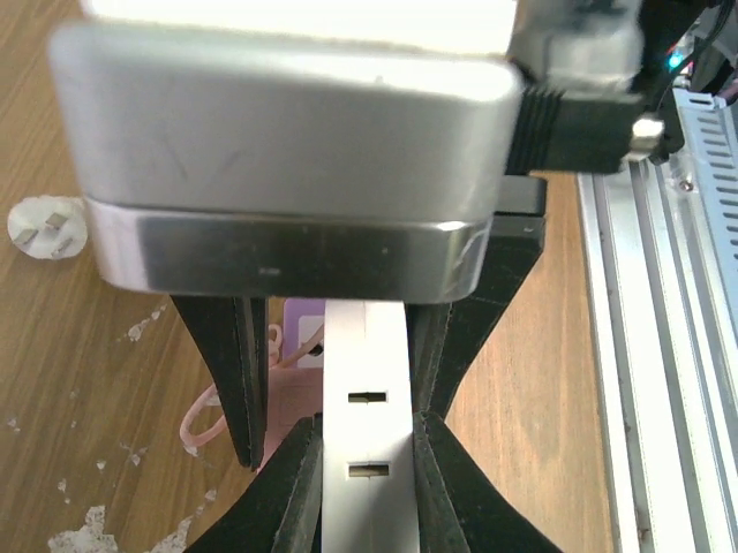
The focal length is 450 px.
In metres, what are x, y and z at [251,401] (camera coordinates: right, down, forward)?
(-0.030, 0.031, 0.118)

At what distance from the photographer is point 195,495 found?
215mm

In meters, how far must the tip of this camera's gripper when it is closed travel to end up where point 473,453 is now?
0.160

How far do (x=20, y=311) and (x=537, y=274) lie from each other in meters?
0.298

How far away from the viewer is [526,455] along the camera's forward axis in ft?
0.776

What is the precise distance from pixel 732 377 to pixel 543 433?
0.413 feet

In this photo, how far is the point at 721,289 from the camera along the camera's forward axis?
0.288 meters

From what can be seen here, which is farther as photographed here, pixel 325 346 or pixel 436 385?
pixel 436 385

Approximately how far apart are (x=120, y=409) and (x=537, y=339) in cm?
23.0

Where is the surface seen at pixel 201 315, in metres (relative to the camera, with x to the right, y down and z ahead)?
(-0.039, 0.008, 0.106)

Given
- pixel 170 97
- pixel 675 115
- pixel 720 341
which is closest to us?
pixel 170 97

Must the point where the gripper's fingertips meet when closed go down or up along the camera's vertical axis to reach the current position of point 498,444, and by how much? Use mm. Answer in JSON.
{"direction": "down", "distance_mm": 52}

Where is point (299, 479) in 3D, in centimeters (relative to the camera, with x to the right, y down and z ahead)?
(-1.0, 2.9, 6.6)

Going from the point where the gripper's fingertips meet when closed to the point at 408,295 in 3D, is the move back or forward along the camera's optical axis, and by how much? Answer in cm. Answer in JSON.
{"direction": "back", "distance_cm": 4.7}

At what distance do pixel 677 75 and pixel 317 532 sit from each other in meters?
0.442

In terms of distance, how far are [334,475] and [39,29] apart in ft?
1.323

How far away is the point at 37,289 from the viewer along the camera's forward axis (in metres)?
0.248

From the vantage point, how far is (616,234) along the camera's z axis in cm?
30.0

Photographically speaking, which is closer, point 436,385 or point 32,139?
point 436,385

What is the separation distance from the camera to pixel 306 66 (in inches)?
1.42

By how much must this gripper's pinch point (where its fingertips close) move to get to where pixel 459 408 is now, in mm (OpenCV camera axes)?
(49, 34, 148)

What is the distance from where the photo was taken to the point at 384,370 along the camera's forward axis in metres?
0.085

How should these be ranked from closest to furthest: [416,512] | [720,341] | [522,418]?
[416,512] < [522,418] < [720,341]

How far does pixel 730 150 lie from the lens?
33.9cm

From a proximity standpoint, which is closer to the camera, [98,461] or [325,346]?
[325,346]

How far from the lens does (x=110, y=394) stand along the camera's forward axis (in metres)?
0.230

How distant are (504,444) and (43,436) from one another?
232 mm
